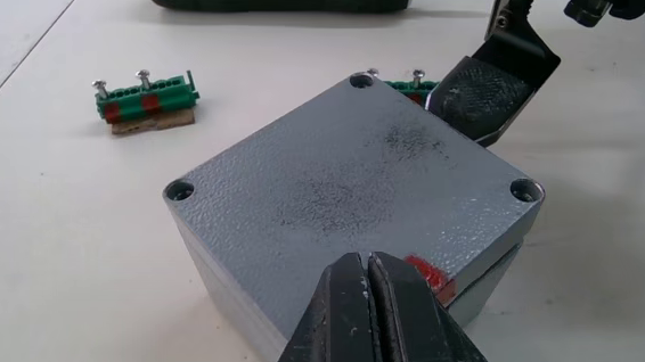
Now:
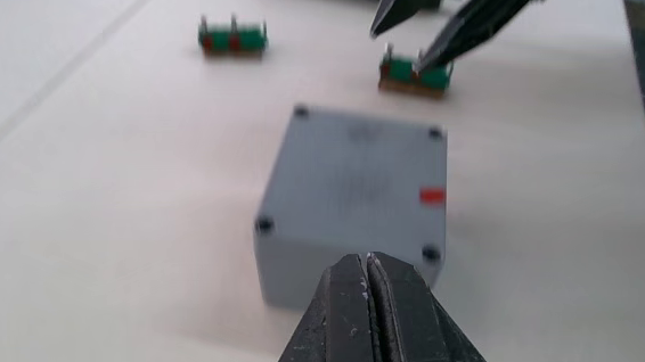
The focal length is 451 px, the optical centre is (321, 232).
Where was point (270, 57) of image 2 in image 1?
[205, 113]
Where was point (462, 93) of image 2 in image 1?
hidden
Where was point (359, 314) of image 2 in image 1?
on the gripper
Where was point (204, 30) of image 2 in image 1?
[105, 97]
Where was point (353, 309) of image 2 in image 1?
on the gripper
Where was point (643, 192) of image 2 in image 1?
out of view
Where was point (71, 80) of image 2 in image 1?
out of view
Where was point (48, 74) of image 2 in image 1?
out of view
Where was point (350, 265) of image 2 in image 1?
on the gripper
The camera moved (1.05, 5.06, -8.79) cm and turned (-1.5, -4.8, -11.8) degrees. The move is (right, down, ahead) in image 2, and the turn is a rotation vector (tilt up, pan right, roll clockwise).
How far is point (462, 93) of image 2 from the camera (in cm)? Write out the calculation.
In image 1: hidden, so can't triangulate
Estimated depth: about 31.5 cm
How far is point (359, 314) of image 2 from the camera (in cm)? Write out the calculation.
In image 1: it moves with the camera, so can't triangulate
Estimated depth: about 7.1 cm
